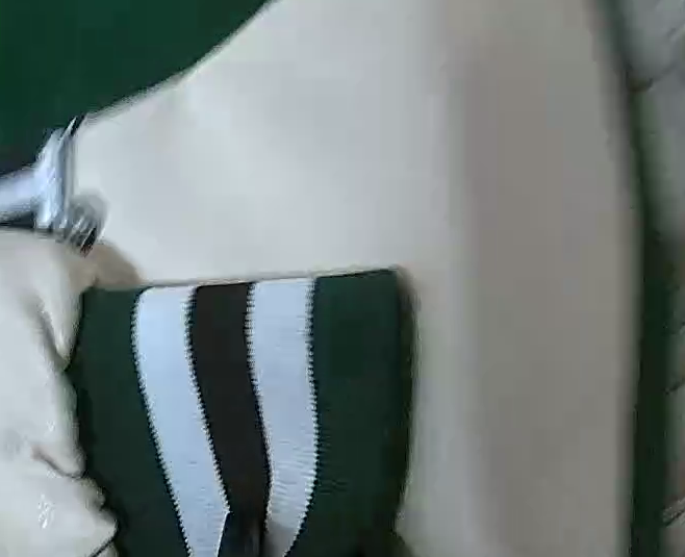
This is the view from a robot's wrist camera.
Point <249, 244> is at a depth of 0.122 metres.
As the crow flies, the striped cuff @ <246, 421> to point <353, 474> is 0.020 metres.
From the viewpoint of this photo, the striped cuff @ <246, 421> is 0.107 metres away.
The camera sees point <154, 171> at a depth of 0.132 metres.
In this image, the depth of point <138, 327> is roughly 0.113 metres.
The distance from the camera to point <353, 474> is 0.103 metres.
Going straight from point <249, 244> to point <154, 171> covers 0.029 metres.
